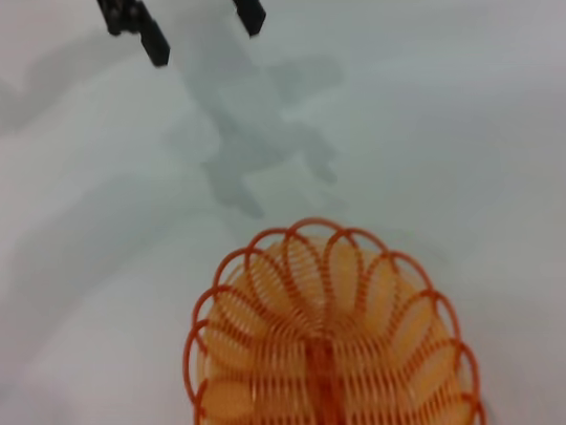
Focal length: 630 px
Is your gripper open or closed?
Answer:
It's open.
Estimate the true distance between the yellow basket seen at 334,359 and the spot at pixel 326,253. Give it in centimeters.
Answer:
6.1
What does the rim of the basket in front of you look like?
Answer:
It has a scalloped edge made of overlapping reddish-orange loops.
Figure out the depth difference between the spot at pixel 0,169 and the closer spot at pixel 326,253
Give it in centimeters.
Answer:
13.5
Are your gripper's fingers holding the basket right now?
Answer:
No, the fingers aren't touching the basket.
